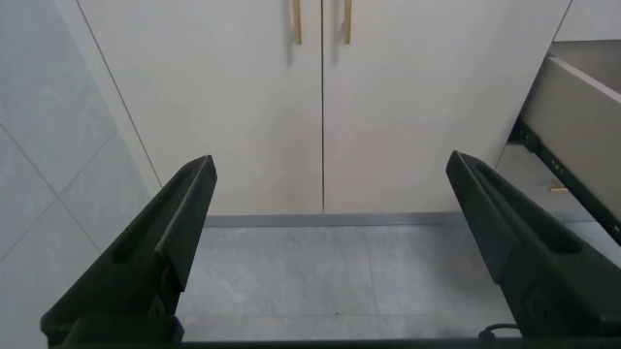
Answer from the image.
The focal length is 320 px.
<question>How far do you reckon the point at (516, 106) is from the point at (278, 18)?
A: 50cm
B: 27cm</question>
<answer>A</answer>
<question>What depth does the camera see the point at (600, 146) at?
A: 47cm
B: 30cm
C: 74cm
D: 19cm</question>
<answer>A</answer>
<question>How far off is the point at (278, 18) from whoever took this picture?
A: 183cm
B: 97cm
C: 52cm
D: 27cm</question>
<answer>C</answer>
